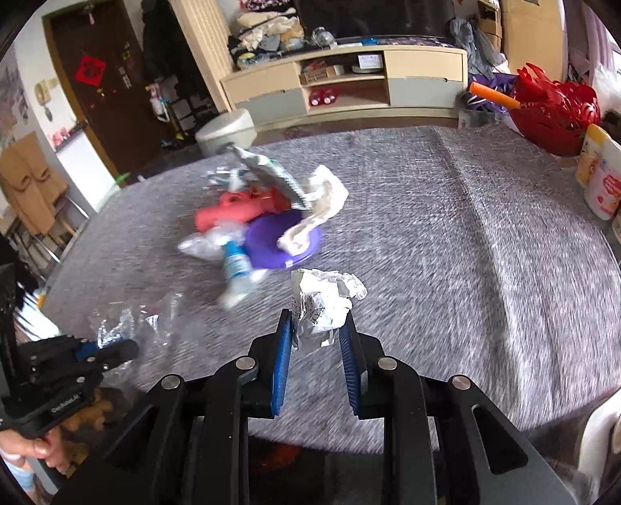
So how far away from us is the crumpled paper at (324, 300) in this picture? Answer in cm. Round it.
10 centimetres or so.
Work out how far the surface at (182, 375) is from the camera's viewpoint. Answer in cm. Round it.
Depth: 17 centimetres.
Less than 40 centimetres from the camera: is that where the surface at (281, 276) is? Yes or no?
Yes.
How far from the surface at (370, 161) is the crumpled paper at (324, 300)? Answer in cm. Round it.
Estimated: 25 centimetres.
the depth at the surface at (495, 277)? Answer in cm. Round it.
Around 16 centimetres.
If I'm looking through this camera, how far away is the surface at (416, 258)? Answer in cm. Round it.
The depth is 19 centimetres.
